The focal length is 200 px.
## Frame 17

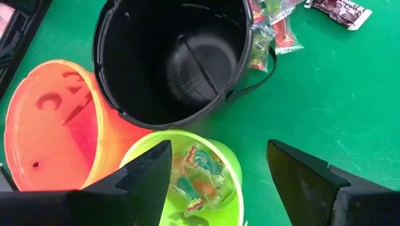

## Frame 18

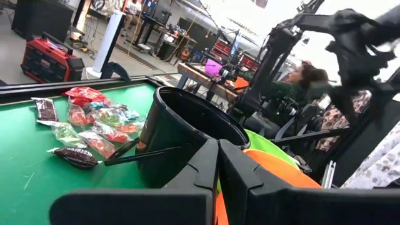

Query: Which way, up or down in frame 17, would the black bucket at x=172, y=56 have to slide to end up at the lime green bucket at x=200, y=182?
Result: down
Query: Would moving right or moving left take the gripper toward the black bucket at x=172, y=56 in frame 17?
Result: left
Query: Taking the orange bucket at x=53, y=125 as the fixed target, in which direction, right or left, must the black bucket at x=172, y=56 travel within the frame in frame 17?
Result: left
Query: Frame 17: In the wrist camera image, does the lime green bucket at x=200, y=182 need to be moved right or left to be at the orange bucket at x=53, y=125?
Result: left
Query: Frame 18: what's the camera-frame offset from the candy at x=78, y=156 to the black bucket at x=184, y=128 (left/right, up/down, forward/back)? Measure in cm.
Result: right 15.4 centimetres, up 4.3 centimetres and back 5.0 centimetres
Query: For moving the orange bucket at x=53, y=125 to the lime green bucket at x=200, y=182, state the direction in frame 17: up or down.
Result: down
